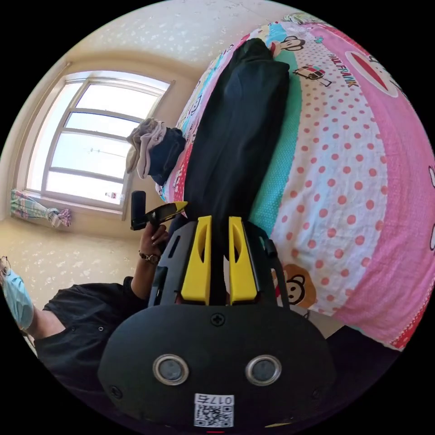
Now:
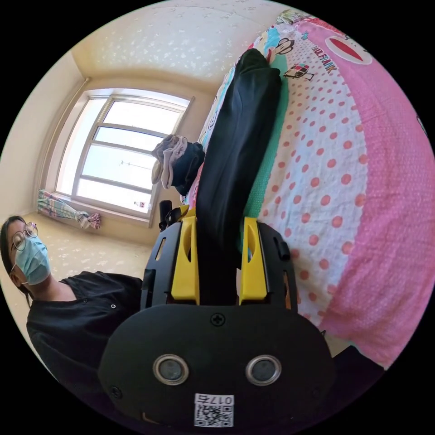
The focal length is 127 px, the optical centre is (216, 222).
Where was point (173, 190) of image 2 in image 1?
[149, 179]
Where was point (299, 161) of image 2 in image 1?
[324, 172]
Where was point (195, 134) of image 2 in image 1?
[173, 119]
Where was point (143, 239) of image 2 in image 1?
[117, 233]
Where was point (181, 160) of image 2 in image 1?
[160, 146]
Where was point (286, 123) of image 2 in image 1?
[302, 125]
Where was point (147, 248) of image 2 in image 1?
[123, 242]
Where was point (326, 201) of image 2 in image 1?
[352, 221]
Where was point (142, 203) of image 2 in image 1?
[114, 194]
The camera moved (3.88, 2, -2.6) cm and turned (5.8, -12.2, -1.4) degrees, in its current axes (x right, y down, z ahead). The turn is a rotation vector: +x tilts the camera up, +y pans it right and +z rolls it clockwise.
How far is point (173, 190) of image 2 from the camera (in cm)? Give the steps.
In image 1: (149, 179)
Lens distortion: too large to triangulate
Depth ≈ 131.2 cm
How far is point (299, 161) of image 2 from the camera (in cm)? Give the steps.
In image 1: (324, 172)
Lens distortion: too large to triangulate
Depth ≈ 9.3 cm
